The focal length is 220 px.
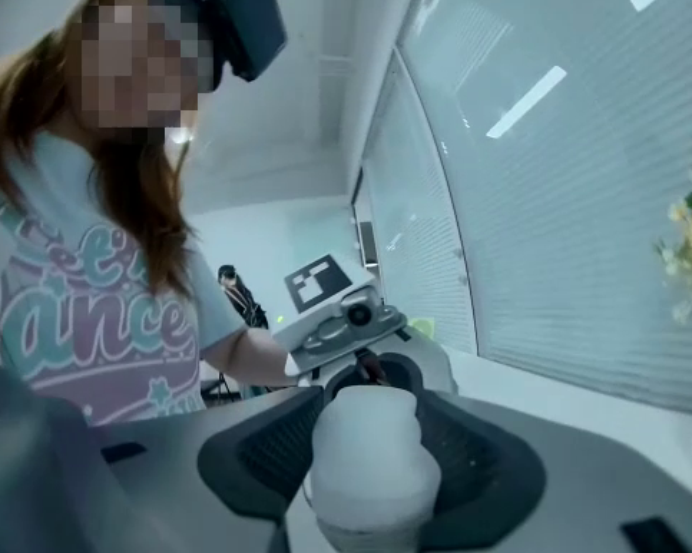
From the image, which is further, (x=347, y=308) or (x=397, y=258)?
(x=397, y=258)

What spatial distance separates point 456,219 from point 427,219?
0.205 m

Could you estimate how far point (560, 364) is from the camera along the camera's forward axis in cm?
31.9

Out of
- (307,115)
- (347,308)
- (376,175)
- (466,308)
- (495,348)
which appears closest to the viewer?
(347,308)

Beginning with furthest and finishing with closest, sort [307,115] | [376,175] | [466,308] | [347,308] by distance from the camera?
[307,115] → [376,175] → [466,308] → [347,308]

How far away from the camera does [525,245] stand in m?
0.415

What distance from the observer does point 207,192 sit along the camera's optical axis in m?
2.624

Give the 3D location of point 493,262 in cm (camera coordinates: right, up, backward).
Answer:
(41.8, 4.3, -53.2)

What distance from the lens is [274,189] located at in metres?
2.712

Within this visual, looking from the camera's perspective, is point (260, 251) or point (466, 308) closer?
point (466, 308)

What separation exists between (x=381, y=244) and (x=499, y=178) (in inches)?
45.89

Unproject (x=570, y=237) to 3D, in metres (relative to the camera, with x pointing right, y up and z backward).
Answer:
(0.439, 0.086, -0.293)

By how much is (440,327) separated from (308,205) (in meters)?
2.373

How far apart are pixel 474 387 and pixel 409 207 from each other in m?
0.889

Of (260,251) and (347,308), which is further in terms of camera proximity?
(260,251)

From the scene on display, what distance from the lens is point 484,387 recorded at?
16.57 inches

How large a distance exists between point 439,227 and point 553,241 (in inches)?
18.84

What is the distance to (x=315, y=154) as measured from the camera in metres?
2.763

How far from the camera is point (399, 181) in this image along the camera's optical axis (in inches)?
45.26

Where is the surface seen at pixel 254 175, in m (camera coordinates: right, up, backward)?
(-1.236, 1.342, -2.687)

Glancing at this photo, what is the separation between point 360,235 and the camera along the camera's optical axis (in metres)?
2.681

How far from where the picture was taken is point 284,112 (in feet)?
7.359

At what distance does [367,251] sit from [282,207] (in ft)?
4.036
